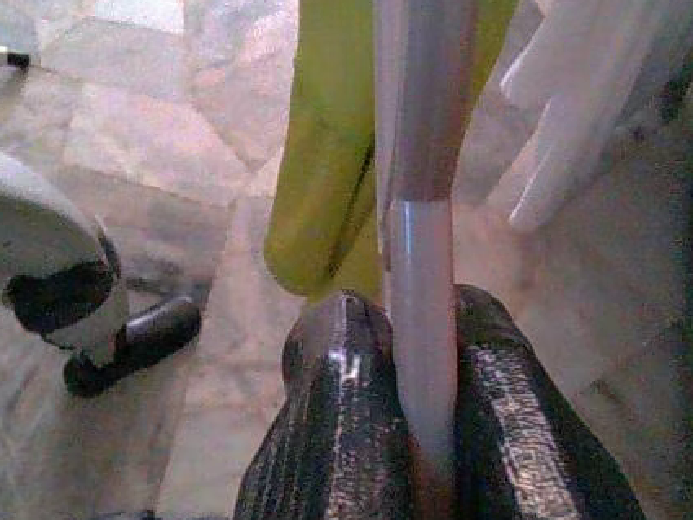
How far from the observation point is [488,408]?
0.064m

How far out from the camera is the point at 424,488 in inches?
2.54

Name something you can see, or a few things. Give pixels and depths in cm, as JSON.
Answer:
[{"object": "pink bar", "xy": [421, 308], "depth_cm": 6.9}]

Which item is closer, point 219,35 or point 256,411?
point 256,411

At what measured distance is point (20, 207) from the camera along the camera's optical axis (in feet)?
1.401

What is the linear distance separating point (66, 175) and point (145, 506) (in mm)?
476

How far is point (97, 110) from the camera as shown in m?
0.993

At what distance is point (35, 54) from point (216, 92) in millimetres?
290

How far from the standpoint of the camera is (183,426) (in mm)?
823

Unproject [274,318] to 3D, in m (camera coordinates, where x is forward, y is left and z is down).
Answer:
(0.881, 0.096, 0.080)

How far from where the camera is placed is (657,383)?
0.888 meters

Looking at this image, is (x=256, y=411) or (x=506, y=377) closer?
(x=506, y=377)

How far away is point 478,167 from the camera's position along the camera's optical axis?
0.985 m

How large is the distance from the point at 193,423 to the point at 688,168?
81.9 cm

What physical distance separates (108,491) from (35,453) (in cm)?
10.5

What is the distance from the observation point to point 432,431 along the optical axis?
0.216 feet

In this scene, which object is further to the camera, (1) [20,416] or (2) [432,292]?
(1) [20,416]

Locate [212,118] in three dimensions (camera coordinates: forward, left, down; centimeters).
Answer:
(99.4, 20.1, -21.2)
